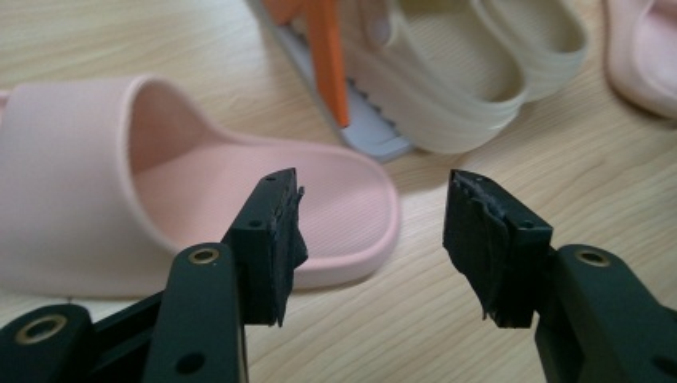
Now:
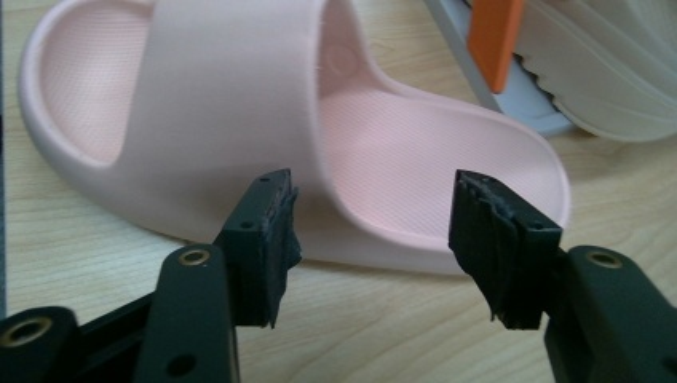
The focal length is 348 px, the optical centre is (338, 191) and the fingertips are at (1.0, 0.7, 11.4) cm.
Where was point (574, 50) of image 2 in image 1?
[393, 86]
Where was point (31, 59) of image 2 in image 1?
out of view
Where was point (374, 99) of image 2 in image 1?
[222, 152]
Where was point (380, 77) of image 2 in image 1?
[225, 133]
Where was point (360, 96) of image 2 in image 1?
[210, 151]
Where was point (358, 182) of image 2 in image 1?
[208, 225]
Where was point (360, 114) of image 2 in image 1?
[211, 166]
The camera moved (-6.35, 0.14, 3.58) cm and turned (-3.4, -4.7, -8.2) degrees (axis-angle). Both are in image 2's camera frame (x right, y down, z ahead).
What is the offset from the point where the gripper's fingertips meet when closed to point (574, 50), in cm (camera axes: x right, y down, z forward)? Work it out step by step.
Same point in image 1: (393, 86)
Lens distortion: small
Corrected for the turn = (393, 86) rotated by (3.4, 4.7, 8.2) degrees = (441, 72)
Parallax in x = 441 - 574 = -133 px
Pixels from centre = 441 - 338 = 103 px
Depth = (focal length × move right - pixels from centre × move ahead) / parallax = (348 × (-6.35) - 103 × 3.58) / (-133) = (-2209.8 - 368.74) / (-133) = -2578.54 / (-133) = 19.4 cm
Right of the camera ≈ 13.3 cm
Down from the camera ≈ -8.0 cm
Offset = (right, down, depth) - fingertips = (13.3, -8.0, 19.4) - (1.0, 0.7, 11.4) = (12.3, -8.7, 8.0) cm
Would the fingertips close on that exact spot? no
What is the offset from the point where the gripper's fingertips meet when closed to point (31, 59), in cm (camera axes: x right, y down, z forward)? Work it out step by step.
Same point in image 1: out of view, so can't triangulate
Depth by eye ≈ 13.9 cm
Right of the camera = (x - centre x) × depth / focal length = (31 - 338) × 13.9 / 348 = -12.3 cm
Down from the camera = (y - centre y) × depth / focal length = (59 - 191) × 13.9 / 348 = -5.3 cm
Offset = (right, down, depth) - fingertips = (-12.3, -5.3, 13.9) - (1.0, 0.7, 11.4) = (-13.3, -6.0, 2.5) cm
Would the fingertips close on that exact spot? no
